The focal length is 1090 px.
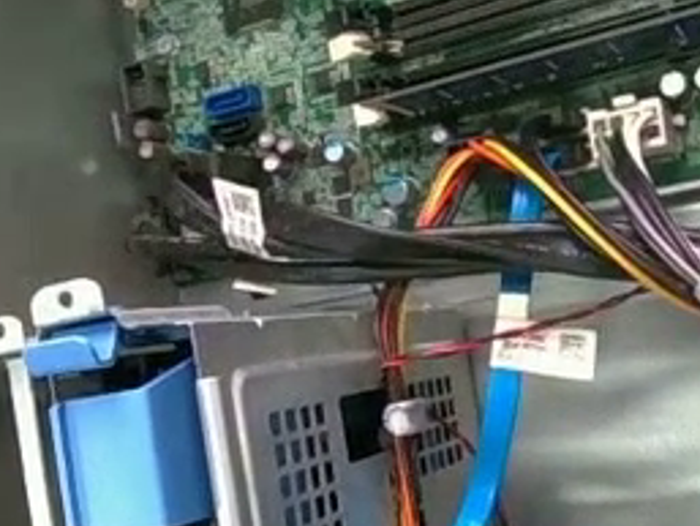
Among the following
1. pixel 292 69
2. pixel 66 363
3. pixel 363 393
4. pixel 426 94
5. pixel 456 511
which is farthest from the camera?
pixel 292 69

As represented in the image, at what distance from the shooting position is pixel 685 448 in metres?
0.306

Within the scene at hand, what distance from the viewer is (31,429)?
0.210 m

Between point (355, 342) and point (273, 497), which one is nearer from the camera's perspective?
point (273, 497)

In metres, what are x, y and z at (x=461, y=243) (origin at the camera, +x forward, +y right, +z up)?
(0.254, 0.026, 0.004)

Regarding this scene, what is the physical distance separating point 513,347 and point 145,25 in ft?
0.597

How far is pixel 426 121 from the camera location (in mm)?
321

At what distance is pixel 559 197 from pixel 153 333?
0.335ft

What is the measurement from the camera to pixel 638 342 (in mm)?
313

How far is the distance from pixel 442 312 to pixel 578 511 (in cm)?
8.3

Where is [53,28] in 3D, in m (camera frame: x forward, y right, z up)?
(0.332, -0.089, 0.070)

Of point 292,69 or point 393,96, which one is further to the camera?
point 292,69

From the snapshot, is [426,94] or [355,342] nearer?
[355,342]

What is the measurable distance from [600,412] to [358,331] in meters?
0.093

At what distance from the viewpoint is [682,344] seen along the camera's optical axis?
1.008 ft

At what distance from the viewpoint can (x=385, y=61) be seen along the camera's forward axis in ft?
1.055

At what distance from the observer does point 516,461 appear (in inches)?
12.90

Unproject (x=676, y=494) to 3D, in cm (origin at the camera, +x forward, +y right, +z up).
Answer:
(30.7, 9.4, -6.7)

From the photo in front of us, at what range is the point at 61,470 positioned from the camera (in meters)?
0.200

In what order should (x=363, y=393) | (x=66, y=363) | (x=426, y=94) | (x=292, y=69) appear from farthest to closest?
1. (x=292, y=69)
2. (x=426, y=94)
3. (x=363, y=393)
4. (x=66, y=363)

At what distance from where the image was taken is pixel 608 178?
0.843 ft

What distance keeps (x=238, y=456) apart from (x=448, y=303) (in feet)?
0.311

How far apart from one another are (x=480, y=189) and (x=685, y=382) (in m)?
0.081
